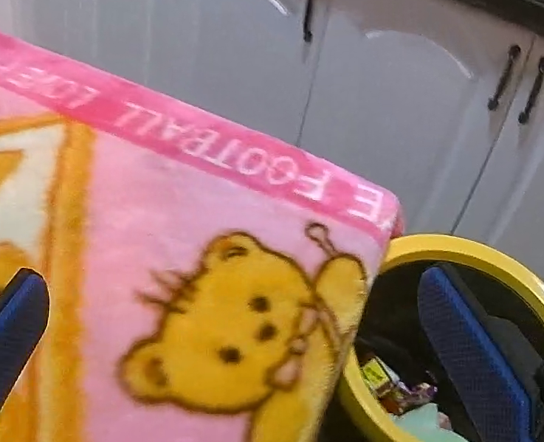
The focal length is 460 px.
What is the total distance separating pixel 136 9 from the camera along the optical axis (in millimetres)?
1061

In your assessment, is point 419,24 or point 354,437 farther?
point 419,24

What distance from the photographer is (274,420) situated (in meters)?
0.246

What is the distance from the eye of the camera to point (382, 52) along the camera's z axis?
31.35 inches

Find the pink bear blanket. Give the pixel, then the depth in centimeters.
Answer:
(111, 242), 32.5 centimeters

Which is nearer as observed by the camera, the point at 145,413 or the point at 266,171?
the point at 145,413

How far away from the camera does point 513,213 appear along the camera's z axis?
81.3 centimetres

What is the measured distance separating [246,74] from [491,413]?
0.987 metres

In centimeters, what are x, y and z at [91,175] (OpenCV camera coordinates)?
(-15.9, -3.8, 37.7)

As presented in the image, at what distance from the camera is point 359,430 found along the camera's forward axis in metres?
0.325

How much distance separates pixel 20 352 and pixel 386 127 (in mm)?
859

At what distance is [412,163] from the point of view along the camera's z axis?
0.884 metres

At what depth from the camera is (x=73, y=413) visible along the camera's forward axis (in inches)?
8.67

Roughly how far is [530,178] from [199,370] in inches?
29.28

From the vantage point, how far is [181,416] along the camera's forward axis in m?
0.236

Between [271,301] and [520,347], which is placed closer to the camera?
[520,347]

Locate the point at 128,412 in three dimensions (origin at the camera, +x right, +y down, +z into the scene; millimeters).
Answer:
(-76, 110, 230)

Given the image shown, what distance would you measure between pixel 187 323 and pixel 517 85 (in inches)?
27.40
